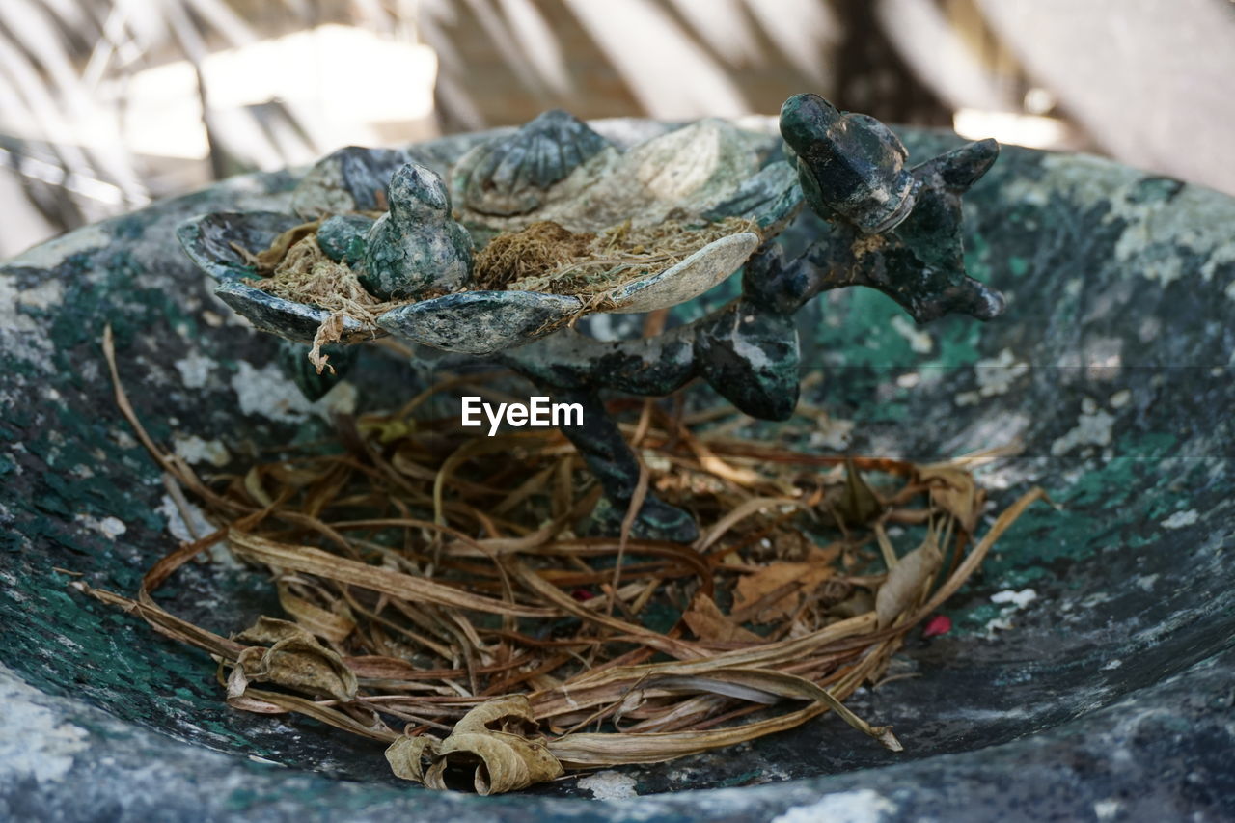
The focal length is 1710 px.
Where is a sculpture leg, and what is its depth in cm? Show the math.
Position in the image: (620, 475)
Edge pixels: (561, 390), (677, 541)
Span in pixels = √((677 − 561)² + (541 − 390)²) = 190 px
Actual span ≈ 6.9 cm
Distance from the camera = focal length × actual span / span in pixels = 1710 × 6.9 / 190 = 62.1 cm
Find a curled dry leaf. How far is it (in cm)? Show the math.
Position in the image: (480, 751)
Edge pixels: (387, 759), (543, 744)
Span in pixels = √((543 − 387)² + (759 − 744)²) = 157 px
Actual span ≈ 4.6 cm
Distance from the camera = focal length × actual span / span in pixels = 1710 × 4.6 / 157 = 50.1 cm
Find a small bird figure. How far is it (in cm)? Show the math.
Position in the image: (415, 241)
Edge pixels: (409, 298), (424, 167)
Span in pixels = √((424 − 409)² + (298 − 167)²) = 132 px
Actual span ≈ 4.1 cm
Distance from the camera = focal length × actual span / span in pixels = 1710 × 4.1 / 132 = 53.1 cm
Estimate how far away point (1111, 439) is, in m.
0.650
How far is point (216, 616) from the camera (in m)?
0.589
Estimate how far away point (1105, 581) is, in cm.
59.1
